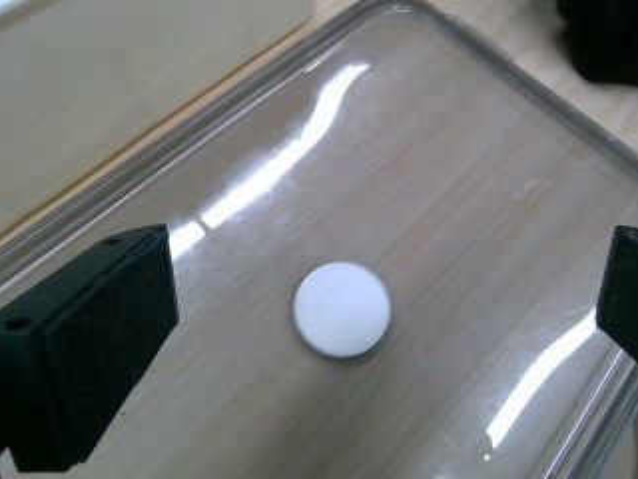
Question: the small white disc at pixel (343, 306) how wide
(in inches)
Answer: Close to 1.4 inches.

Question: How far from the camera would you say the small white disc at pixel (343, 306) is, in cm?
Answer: Somewhere near 16.1 centimetres.

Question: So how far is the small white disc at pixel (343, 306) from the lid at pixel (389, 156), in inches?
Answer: Roughly 2.8 inches.

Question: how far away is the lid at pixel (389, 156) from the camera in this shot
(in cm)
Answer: Somewhere near 19.3 centimetres.

